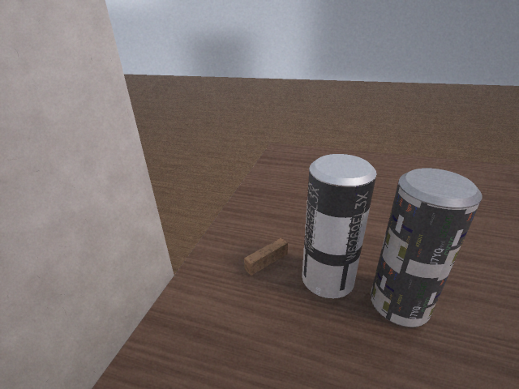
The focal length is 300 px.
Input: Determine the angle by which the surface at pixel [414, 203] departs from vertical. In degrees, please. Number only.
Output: 1
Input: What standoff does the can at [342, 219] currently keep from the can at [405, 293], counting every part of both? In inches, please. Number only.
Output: 0.6
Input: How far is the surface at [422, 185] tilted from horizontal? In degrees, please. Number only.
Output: 0
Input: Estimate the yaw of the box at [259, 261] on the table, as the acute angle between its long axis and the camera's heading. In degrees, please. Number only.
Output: 53
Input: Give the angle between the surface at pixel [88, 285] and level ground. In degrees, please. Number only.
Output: 90
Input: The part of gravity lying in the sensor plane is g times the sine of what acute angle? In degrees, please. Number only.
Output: 58
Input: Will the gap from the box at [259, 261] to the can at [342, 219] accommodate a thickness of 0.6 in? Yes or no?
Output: yes
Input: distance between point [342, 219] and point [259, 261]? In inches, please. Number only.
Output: 4.6
